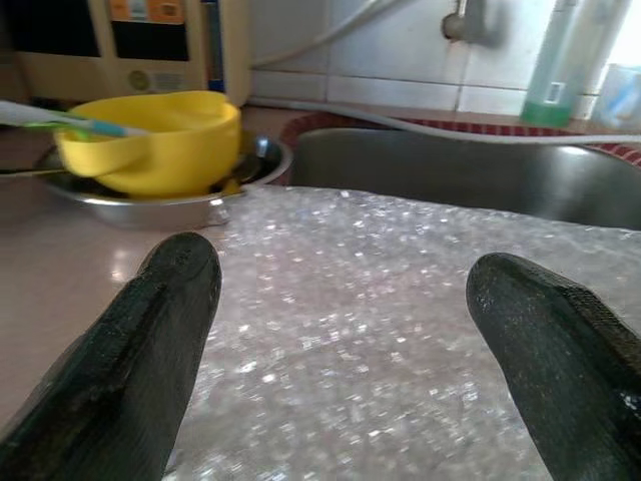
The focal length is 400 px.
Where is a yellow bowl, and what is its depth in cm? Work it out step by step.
Position in the image: (190, 150)
Edge pixels: (61, 153), (239, 139)
Size in pixels = √((239 - 61)² + (153 - 139)²) = 179 px
True size ≈ 10.4 cm
Depth = focal length · true size / size in pixels = 400 · 10.4 / 179 = 23.2 cm
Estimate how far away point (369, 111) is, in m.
0.551
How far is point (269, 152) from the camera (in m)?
0.312
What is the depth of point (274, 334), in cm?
15.3
